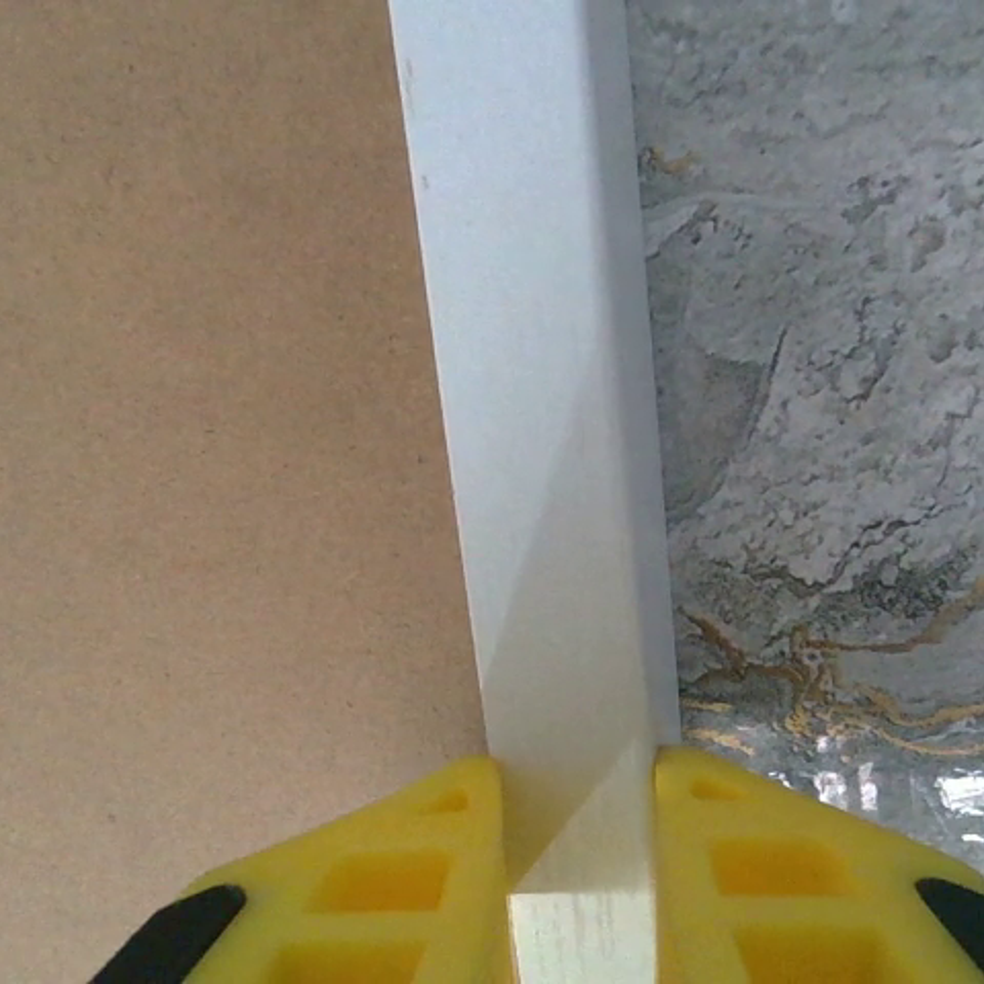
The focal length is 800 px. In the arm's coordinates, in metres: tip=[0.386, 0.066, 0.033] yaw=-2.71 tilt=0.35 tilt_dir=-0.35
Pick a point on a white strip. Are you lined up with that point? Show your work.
White strip: pixel (513, 87)
Spot straight below the gripper: (577, 796)
Error right in the picture ≈ -0.003 m
Error up in the picture ≈ 0.076 m
Picture right, in the arm's axes = (cos(yaw), sin(yaw)) = (cos(-2.71), sin(-2.71)) = (-0.908, -0.418)
Picture up, in the arm's axes = (-sin(yaw), cos(yaw)) = (0.418, -0.908)
Move = error right · picture right + error up · picture up = -0.003 · (-0.908, -0.418) + 0.076 · (0.418, -0.908) = (0.034, -0.068) m
New position = tip + move = (0.386, 0.066) + (0.034, -0.068) = (0.420, -0.002) m
Length of the move = √(0.034² + (-0.068)²) = 0.076 m
Lined up (within 0.02 m)? 0.076 ≥ 0.02, so no
